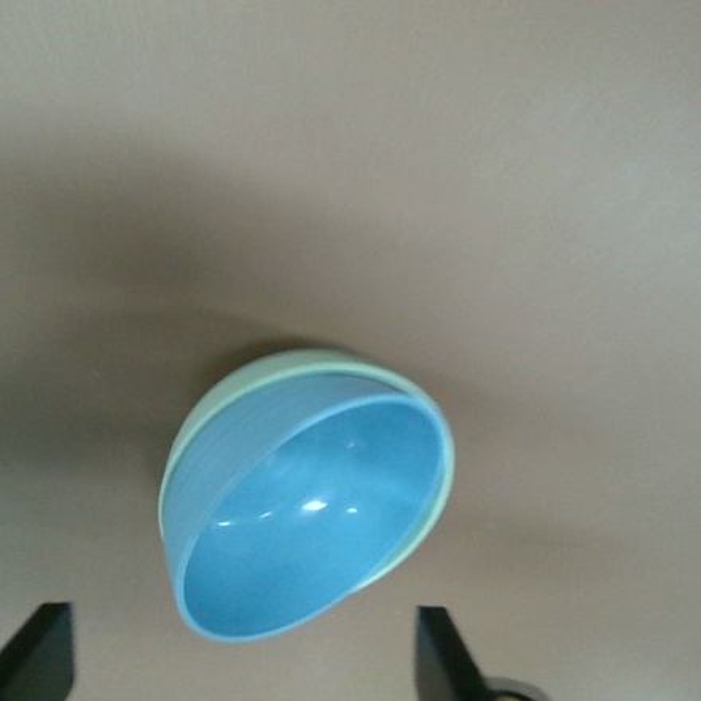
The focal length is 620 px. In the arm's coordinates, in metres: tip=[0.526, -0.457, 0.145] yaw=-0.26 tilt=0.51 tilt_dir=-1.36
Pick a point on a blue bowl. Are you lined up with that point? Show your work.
Blue bowl: pixel (300, 493)
Going straight down, the gripper lands at: (183, 367)
Offset right in the image ~ 0.051 m
Offset up in the image ~ -0.070 m
Image right, in the arm's axes = (cos(yaw), sin(yaw)) = (cos(-0.26), sin(-0.26)) = (0.966, -0.257)
Image up, in the arm's axes = (-sin(yaw), cos(yaw)) = (0.257, 0.966)
Move = offset right * image right + offset up * image up = 0.051 * (0.966, -0.257) + (-0.070) * (0.257, 0.966) = (0.031, -0.081) m
Target = tip + move = (0.526, -0.457) + (0.031, -0.081) = (0.557, -0.538) m
Distance to move = sqrt(0.031**2 + (-0.081)**2) = 0.087 m
Lined up (within 0.02 m)? 0.087 >= 0.02, so no
